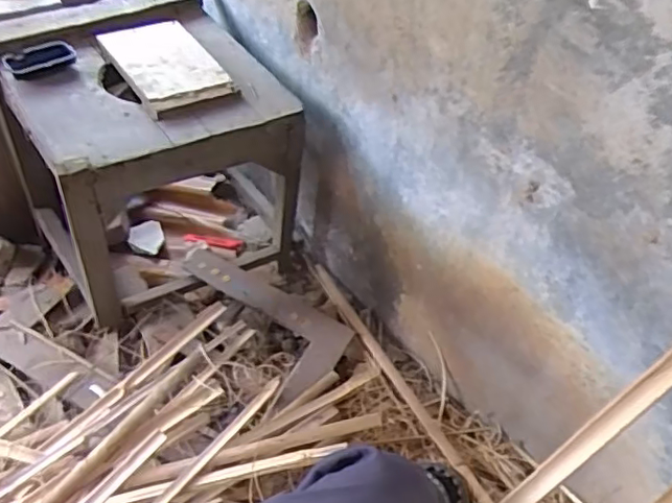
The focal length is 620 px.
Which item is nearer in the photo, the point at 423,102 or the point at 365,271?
the point at 423,102

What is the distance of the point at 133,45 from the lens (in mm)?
1205

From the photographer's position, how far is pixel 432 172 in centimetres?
97.9

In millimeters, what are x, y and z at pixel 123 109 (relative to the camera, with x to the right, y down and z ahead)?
(-354, -238, 1067)

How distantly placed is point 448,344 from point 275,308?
36.0 cm

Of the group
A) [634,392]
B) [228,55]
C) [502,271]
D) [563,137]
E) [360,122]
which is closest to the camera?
[634,392]

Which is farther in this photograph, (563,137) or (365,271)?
(365,271)

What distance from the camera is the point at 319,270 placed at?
4.594 ft

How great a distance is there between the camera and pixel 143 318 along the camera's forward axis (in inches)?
49.90

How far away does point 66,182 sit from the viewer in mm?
971

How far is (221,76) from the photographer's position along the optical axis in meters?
1.114

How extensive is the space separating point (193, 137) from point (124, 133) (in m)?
0.106

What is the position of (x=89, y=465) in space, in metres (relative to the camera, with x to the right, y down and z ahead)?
(-0.383, 0.335, 0.976)

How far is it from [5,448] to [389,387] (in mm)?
655

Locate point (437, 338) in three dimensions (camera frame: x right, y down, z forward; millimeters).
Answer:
(190, 164, 1156)

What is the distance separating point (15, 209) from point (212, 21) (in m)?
0.580

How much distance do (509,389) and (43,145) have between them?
86.3cm

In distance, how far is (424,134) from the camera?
0.941 m

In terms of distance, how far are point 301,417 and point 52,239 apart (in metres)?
0.699

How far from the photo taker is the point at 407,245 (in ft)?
3.701

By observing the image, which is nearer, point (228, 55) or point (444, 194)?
point (444, 194)

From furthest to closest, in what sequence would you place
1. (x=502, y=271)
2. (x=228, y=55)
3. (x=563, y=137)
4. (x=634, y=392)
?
(x=228, y=55), (x=502, y=271), (x=563, y=137), (x=634, y=392)

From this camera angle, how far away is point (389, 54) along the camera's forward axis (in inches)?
37.07
